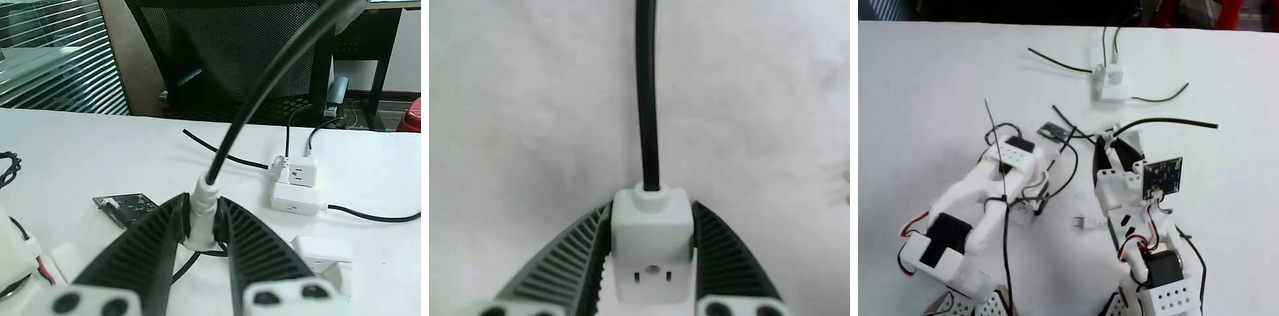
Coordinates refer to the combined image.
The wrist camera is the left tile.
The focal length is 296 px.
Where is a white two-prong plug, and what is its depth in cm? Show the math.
Pixel: (204, 191)
Edges: (190, 210), (216, 211)
Apparent size = √((216 − 190)² + (211 − 210)²) = 26 px
Real size ≈ 1.1 cm
Distance from the camera = focal length × real size ÷ apparent size = 296 × 1.1 ÷ 26 = 12.5 cm
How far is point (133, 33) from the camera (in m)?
1.220
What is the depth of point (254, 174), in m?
0.373
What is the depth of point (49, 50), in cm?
94.6
